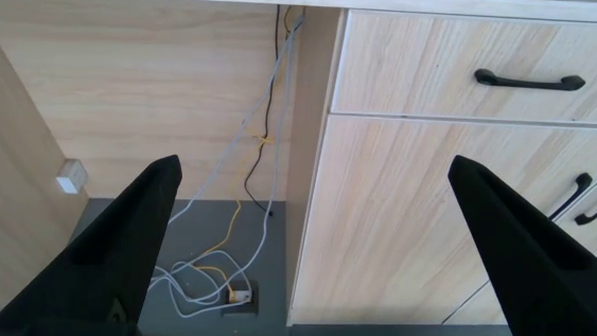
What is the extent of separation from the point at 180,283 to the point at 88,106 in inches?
24.22

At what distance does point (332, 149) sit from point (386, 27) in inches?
6.91

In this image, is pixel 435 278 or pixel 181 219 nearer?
pixel 435 278

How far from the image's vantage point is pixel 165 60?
954 millimetres

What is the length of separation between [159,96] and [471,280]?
93.6 centimetres

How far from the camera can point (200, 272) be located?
3.848 ft

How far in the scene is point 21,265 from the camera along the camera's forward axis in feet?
3.306

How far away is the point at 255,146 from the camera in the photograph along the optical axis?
3.847 ft

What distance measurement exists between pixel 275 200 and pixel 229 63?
58.7 cm

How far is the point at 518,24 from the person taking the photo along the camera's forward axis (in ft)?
1.201

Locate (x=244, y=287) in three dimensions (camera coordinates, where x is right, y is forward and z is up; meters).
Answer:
(-0.176, 1.144, -0.394)

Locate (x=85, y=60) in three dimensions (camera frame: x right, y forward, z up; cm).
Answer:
(-56.2, 95.0, 28.2)

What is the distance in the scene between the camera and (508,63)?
39.7cm

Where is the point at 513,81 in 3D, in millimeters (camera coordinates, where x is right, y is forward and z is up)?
(236, 403, 95)

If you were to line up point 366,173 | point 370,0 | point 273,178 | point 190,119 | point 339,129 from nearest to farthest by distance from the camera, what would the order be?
point 370,0
point 339,129
point 366,173
point 190,119
point 273,178

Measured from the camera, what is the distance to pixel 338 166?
51.4 cm

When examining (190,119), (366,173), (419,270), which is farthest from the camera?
(190,119)

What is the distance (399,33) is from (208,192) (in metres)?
1.090

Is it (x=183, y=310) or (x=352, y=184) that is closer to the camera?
(x=352, y=184)

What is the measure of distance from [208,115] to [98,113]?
0.331 metres

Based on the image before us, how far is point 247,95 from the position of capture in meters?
1.031

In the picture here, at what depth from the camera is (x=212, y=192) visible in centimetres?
133.8

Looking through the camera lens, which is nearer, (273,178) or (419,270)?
(419,270)
